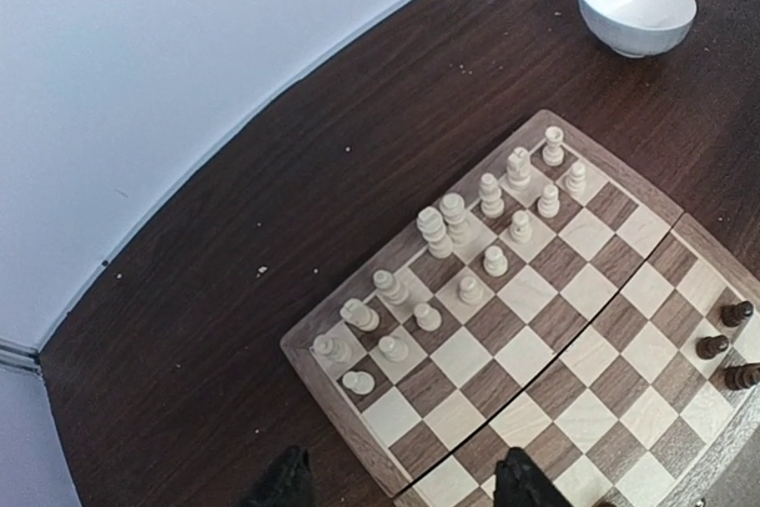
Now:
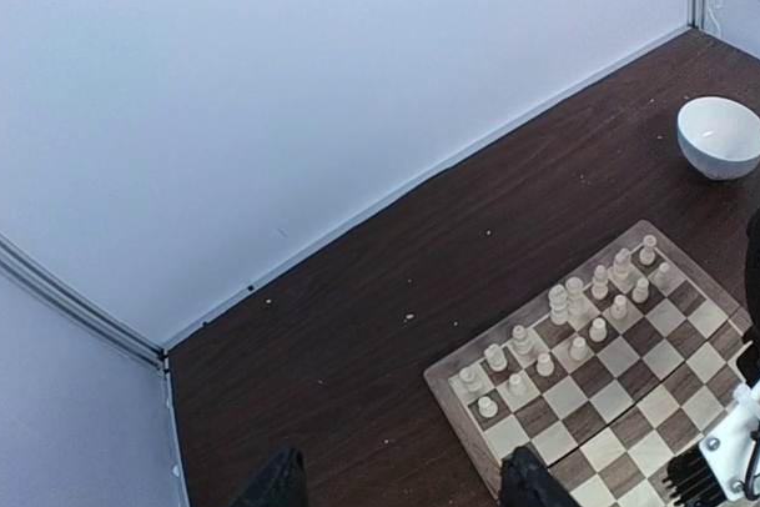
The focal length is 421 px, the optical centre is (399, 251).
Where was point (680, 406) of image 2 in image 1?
[619, 353]
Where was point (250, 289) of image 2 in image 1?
[104, 264]
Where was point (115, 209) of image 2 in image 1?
out of view
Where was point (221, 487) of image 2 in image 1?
[111, 503]
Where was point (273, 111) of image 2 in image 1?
[75, 54]
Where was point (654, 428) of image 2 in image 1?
[587, 387]
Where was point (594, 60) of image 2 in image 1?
out of view
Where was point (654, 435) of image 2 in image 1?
[588, 396]
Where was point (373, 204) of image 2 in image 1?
[218, 138]
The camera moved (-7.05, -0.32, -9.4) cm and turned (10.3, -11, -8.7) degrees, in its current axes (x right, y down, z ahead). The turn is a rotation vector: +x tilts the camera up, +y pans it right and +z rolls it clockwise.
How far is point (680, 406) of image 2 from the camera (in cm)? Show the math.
In image 1: (619, 353)
Lens distortion: too large to triangulate
Estimated depth ~ 28.6 cm
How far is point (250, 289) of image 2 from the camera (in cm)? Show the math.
In image 1: (104, 264)
Lens distortion: too large to triangulate
Estimated depth ~ 60.3 cm
